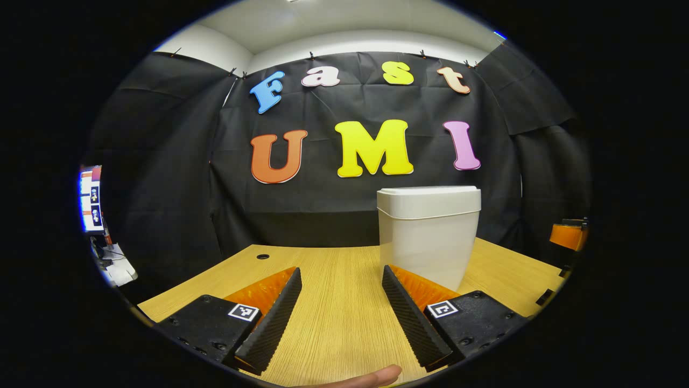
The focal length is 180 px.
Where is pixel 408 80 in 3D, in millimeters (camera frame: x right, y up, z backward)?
(360, 738, -680)

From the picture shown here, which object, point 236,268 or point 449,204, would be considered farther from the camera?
point 236,268

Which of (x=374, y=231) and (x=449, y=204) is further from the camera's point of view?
(x=374, y=231)

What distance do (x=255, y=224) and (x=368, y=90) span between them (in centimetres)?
92.9

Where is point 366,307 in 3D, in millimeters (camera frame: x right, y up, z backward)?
(49, -253, -288)

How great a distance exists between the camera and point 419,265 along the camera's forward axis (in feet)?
0.83

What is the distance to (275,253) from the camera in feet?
2.08

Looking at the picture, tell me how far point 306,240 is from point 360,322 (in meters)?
0.53

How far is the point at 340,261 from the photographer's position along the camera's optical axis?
55.8cm

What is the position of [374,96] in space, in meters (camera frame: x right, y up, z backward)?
(0.157, 0.578, -0.702)

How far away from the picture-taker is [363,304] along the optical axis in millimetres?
300

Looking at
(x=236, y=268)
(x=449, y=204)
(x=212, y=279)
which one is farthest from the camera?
(x=236, y=268)

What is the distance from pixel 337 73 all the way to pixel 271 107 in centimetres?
42.5

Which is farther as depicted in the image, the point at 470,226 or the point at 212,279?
the point at 212,279

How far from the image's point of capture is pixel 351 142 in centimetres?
70.9

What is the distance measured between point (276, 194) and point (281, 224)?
0.494 ft

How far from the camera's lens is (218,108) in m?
0.64

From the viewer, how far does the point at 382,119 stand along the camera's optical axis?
69.9 centimetres

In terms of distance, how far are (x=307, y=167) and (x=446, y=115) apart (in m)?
0.75

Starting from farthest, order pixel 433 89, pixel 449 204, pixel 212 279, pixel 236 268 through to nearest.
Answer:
pixel 433 89, pixel 236 268, pixel 212 279, pixel 449 204

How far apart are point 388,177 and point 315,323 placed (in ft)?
2.06

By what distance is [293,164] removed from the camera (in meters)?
0.72

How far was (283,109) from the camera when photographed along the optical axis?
71.3cm
